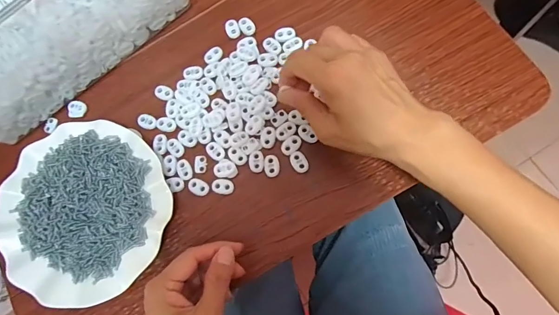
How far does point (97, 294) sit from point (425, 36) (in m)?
0.423

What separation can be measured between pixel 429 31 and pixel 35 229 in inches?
18.09

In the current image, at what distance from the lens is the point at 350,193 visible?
1.216 ft

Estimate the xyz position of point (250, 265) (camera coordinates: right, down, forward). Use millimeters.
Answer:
(-29, 107, 363)

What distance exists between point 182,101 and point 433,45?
27.2 centimetres

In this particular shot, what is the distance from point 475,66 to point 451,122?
0.421 ft

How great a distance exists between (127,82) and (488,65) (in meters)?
0.401

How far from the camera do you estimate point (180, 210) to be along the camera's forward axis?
0.376m

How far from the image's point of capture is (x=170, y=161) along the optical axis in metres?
0.383

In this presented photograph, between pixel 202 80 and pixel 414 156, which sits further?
pixel 202 80

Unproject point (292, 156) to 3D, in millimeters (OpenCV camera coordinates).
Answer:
(12, -1, 373)

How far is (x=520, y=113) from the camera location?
374 millimetres

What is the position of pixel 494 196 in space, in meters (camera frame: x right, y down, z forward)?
(0.159, 0.029, 0.285)

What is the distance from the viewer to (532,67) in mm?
375

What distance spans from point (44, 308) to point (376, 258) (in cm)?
37.5

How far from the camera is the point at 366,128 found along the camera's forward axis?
29.0cm

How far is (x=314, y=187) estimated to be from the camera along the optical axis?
14.61 inches

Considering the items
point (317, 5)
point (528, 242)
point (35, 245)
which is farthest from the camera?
point (317, 5)

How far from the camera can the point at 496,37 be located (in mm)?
385

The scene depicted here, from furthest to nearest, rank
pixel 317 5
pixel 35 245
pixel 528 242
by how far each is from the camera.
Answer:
pixel 317 5
pixel 35 245
pixel 528 242

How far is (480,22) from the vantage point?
38.9cm

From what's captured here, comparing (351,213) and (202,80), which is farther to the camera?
(202,80)

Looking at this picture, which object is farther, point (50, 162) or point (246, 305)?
point (246, 305)
